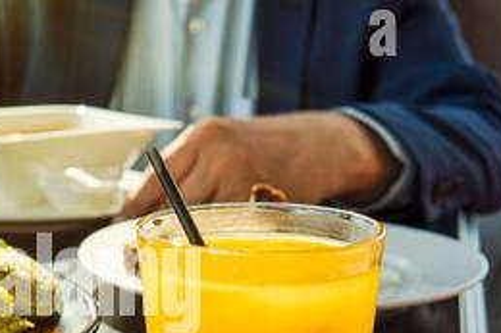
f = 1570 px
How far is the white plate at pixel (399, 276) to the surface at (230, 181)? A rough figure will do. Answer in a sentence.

A string stretched from the white plate at pixel (399, 276) to the surface at (230, 181) would measure 242 millimetres.

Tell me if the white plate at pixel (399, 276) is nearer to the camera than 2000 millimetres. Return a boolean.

true

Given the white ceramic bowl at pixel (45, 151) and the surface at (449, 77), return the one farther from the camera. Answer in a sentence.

For the white ceramic bowl at pixel (45, 151) versus the surface at (449, 77), the deeper object is the surface at (449, 77).

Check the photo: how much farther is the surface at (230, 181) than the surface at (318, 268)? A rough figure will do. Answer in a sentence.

The difference in camera distance, the surface at (230, 181) minus the surface at (318, 268), is 486 millimetres.

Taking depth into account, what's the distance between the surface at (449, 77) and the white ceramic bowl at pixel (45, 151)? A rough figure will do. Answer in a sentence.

distance from the surface at (449, 77) to the white ceramic bowl at pixel (45, 151) is roughly 461 millimetres

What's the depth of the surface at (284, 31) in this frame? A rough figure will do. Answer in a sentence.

The distance from the camera to the surface at (284, 31) is 1522 millimetres.

